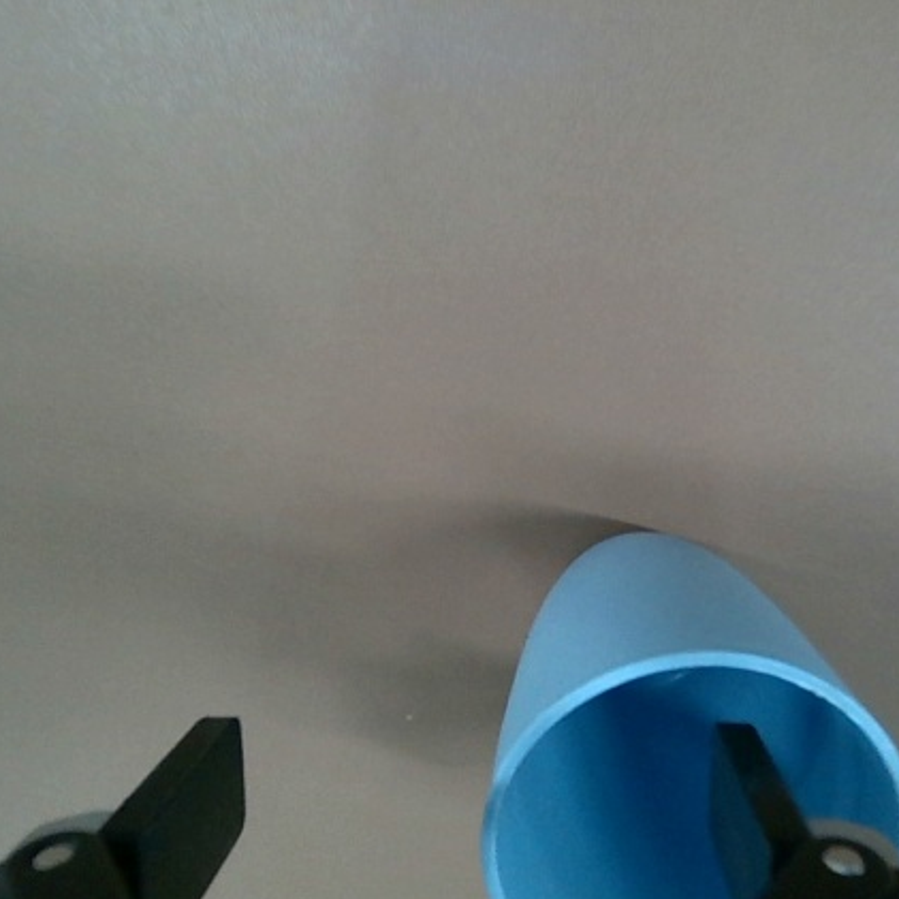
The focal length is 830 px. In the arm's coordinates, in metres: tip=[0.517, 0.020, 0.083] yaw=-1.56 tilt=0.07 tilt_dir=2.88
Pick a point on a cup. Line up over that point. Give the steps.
Cup: at (652, 635)
Spot straight below the gripper: (484, 744)
Error right in the image ~ 0.032 m
Error up in the image ~ 0.025 m
Image right, in the arm's axes = (cos(yaw), sin(yaw)) = (cos(-1.56), sin(-1.56)) = (0.011, -1.000)
Image up, in the arm's axes = (-sin(yaw), cos(yaw)) = (1.000, 0.011)
Move = error right * image right + error up * image up = 0.032 * (0.011, -1.000) + 0.025 * (1.000, 0.011) = (0.025, -0.032) m
Goal = tip + move = (0.517, 0.020) + (0.025, -0.032) = (0.542, -0.012) m
Length of the move = sqrt(0.025**2 + (-0.032)**2) = 0.041 m
Lined up before moving (within 0.02 m)? 0.041 >= 0.02, so no
